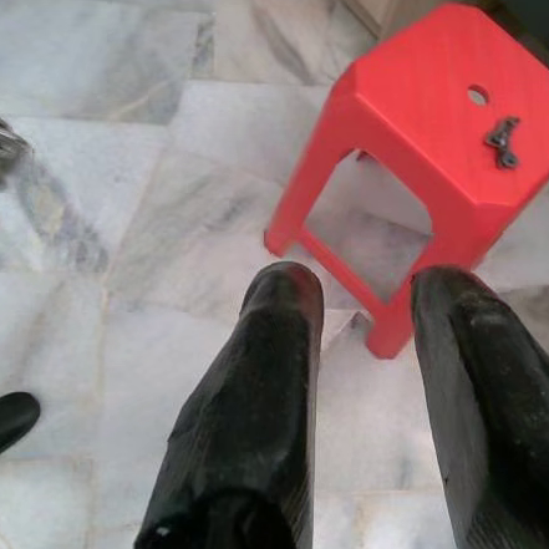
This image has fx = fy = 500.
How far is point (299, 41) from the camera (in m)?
1.184
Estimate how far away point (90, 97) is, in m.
1.006
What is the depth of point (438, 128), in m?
0.591
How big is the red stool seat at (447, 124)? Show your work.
Real size: about 44.3 cm
Endpoints: (325, 267), (518, 43)
Size in pixels = sqrt((518 - 325)^2 + (267 - 43)^2) = 296 px
